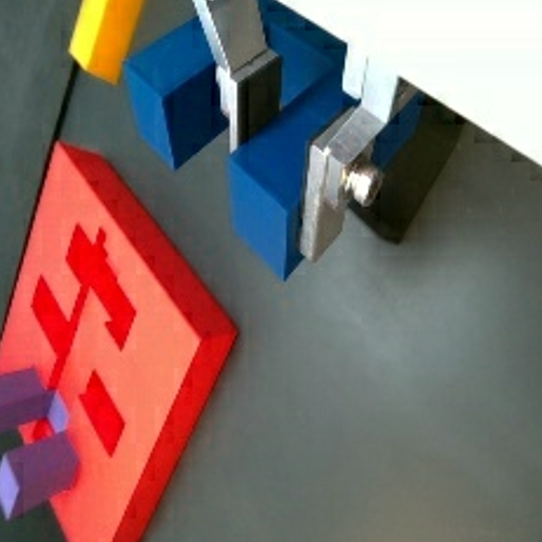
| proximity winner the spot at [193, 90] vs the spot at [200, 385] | spot at [193, 90] |
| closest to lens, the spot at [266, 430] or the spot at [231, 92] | spot at [231, 92] |
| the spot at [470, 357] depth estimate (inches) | 9.1 |
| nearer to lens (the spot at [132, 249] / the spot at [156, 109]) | spot at [156, 109] |
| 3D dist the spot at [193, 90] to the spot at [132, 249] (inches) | 6.3 |
